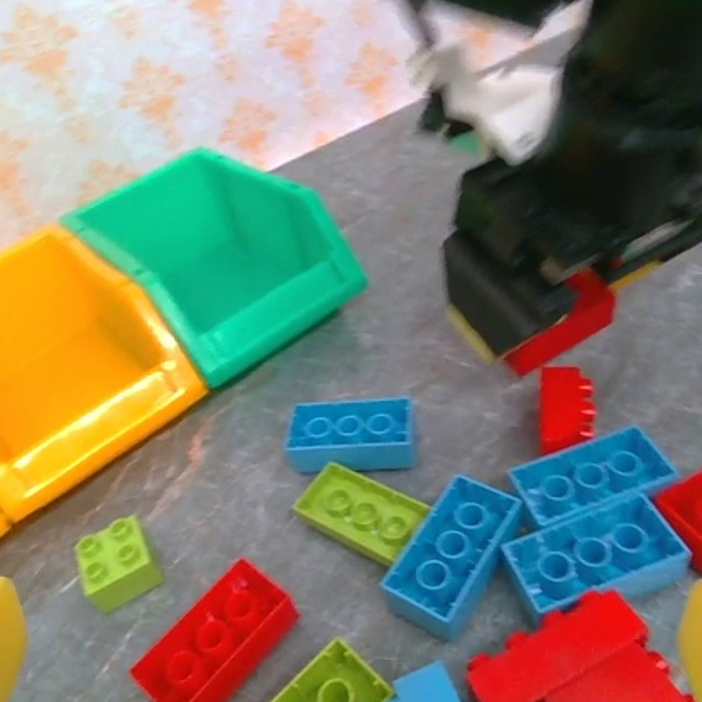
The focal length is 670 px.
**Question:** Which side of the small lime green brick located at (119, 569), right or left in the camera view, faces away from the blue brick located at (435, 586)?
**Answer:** left

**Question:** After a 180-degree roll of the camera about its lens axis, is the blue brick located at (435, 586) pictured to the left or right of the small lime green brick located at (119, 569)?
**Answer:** left

